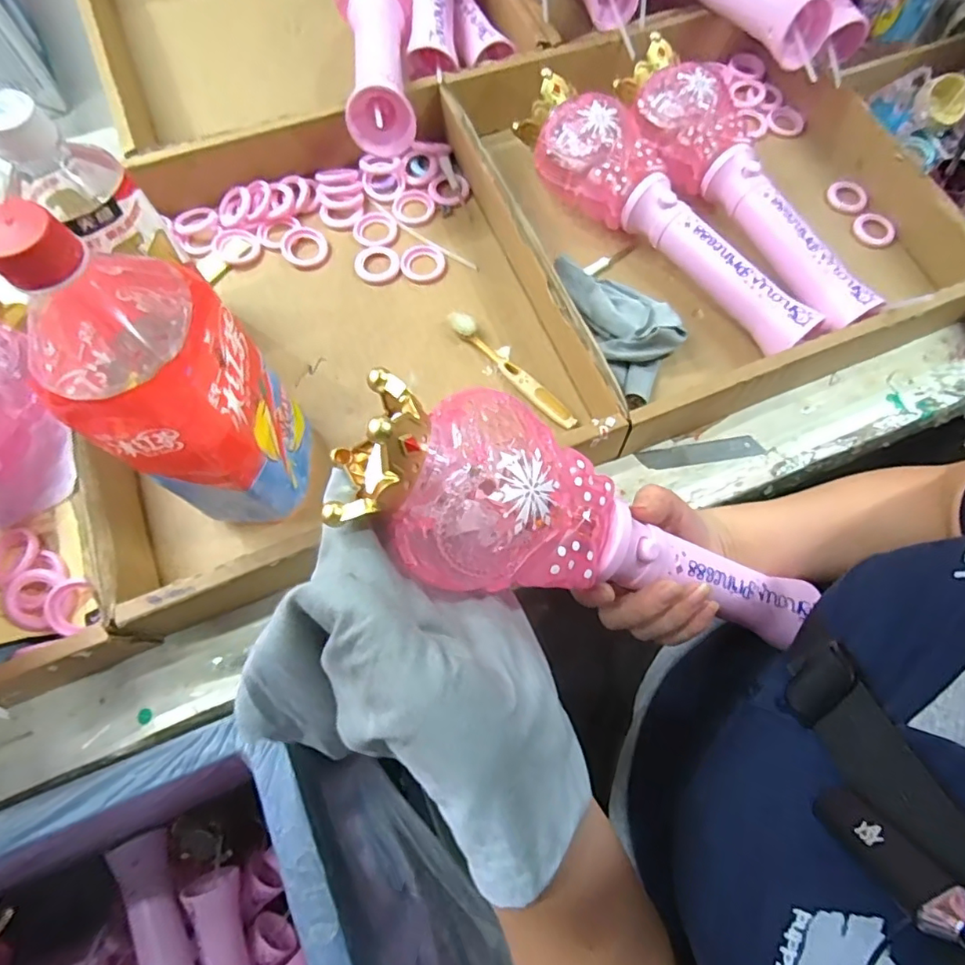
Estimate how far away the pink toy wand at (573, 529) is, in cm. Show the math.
Edges: (369, 376), (792, 643)
Physical size across the view ≈ 27.3 cm
Size in the image = √((792 - 369)² + (643 - 376)²) = 500 px
Focal length ≈ 560 px
Depth = focal length × physical size / size in the image = 560 × 27.3 / 500 = 30.6 cm
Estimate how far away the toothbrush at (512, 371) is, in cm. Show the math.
Edges: (451, 313), (573, 428)
Physical size across the view ≈ 13.4 cm
Size in the image = √((573 - 451)² + (428 - 313)²) = 168 px
Depth = focal length × physical size / size in the image = 560 × 13.4 / 168 = 44.7 cm
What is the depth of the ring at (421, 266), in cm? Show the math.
Edges: (399, 263), (447, 263)
Physical size across the view ≈ 4.1 cm
Size in the image = 447 - 399 = 48 px
Depth = focal length × physical size / size in the image = 560 × 4.1 / 48 = 47.8 cm
